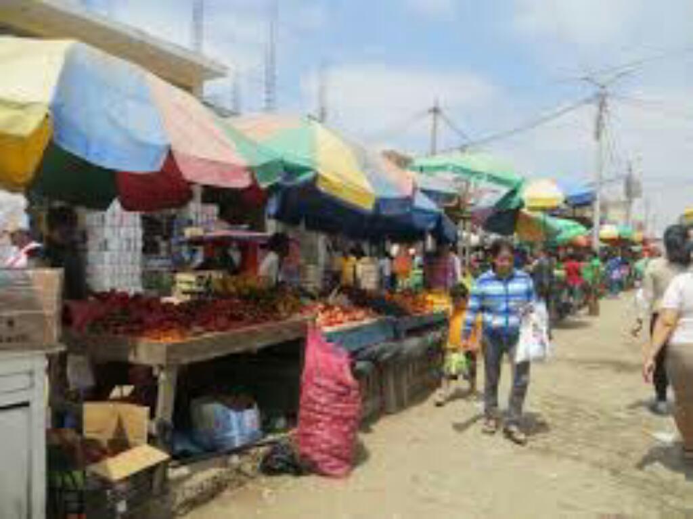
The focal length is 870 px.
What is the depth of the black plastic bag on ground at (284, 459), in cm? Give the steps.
Edges: (259, 467), (307, 467)
Physical size ≈ 38.9 cm
Size in the image = 307 - 259 = 48 px
Distance = focal length × physical size / size in the image = 870 × 38.9 / 48 = 705.1 cm
